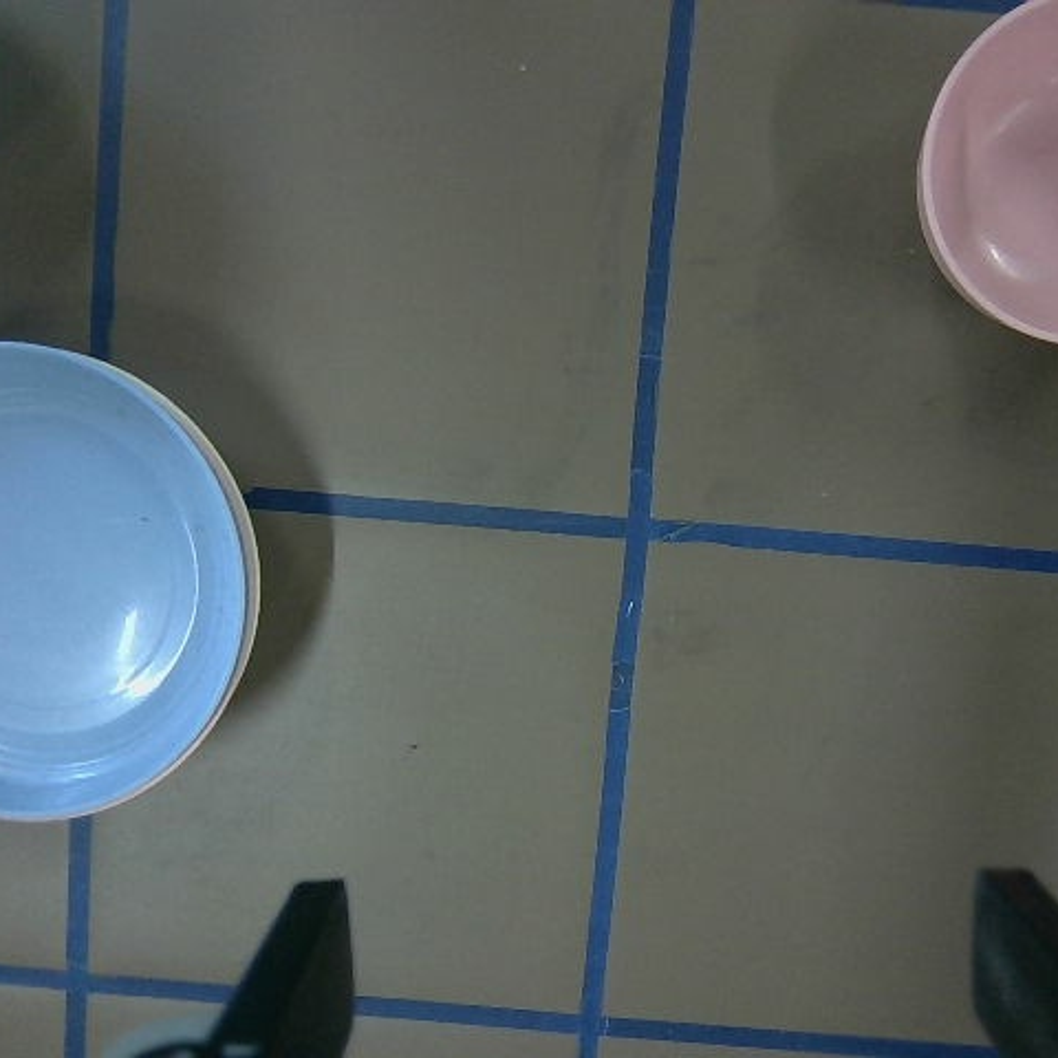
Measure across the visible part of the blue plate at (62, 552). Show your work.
Real size: about 19.8 cm
Opposite edges: (63, 353), (63, 816)
Apparent size = 816 - 353 = 463 px
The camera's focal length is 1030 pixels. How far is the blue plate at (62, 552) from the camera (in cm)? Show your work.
Distance = focal length * real size / apparent size = 1030 * 19.8 / 463 = 44.0 cm
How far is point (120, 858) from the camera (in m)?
0.48
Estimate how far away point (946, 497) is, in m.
0.46
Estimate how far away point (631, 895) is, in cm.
48.1
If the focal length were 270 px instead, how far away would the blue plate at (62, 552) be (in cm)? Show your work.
Distance = focal length * real size / apparent size = 270 * 19.8 / 463 = 11.5 cm
